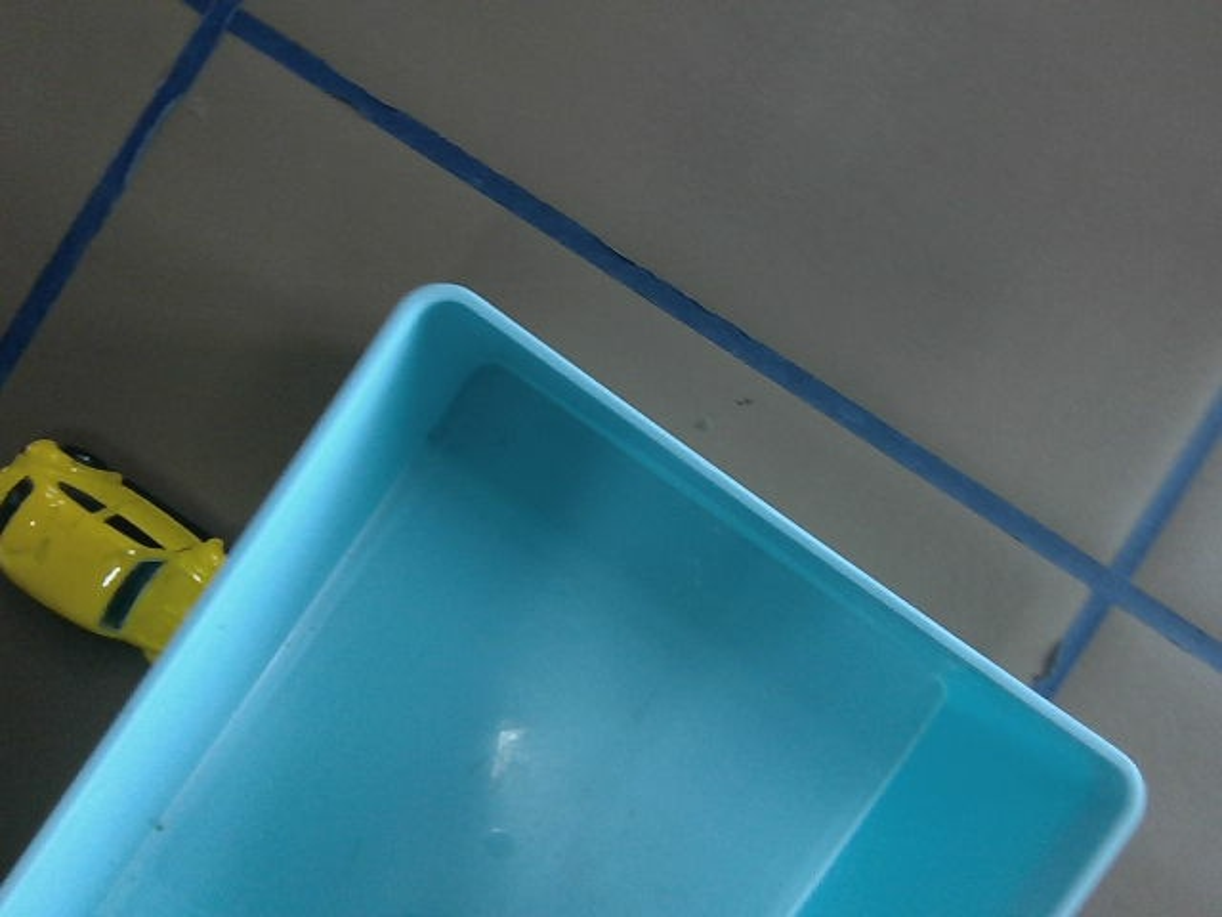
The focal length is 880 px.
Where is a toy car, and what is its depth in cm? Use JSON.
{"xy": [90, 545], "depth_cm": 29.8}
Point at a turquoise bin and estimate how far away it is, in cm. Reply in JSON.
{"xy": [510, 667], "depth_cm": 34.4}
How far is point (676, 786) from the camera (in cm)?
34.7
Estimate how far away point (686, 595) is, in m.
0.35
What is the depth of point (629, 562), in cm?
34.5
